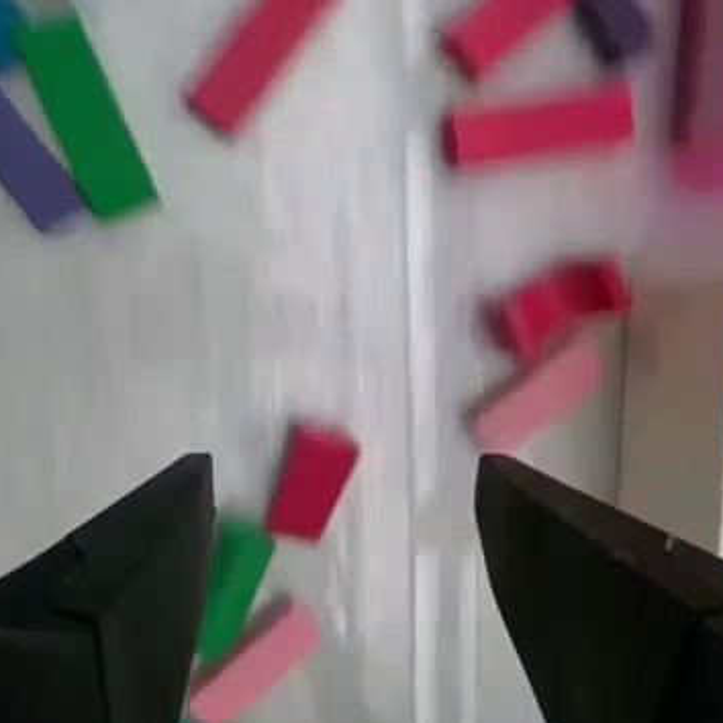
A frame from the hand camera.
> Were the photo reflected across its horizontal midline, where would the green block @ 229,583 end up, right or left? Answer in JSON.
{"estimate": "left"}
> Taking the top-left corner as the origin, which would have the minimum y pixel coordinate, the red block @ 313,480 or the pink block @ 256,664? Answer in JSON.
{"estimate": "the red block"}
> Want the green block @ 229,583 farther from the image centre? Push it from which side, right or left? Answer in JSON.
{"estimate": "right"}
